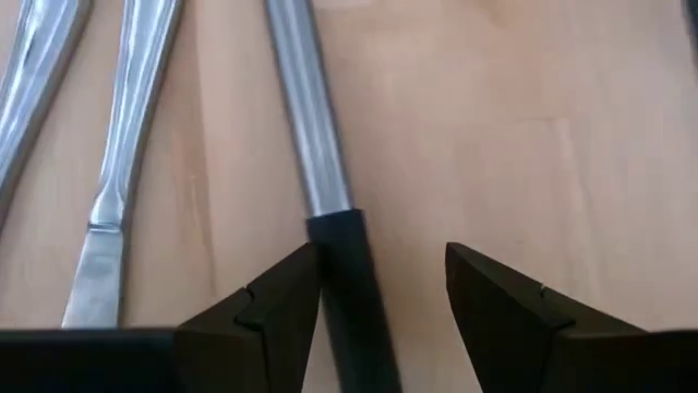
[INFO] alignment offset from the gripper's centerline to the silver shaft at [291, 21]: Left: 0.031 metres, then up: 0.072 metres.
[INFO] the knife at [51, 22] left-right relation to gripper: Left.
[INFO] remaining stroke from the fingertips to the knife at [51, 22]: 0.035 metres.
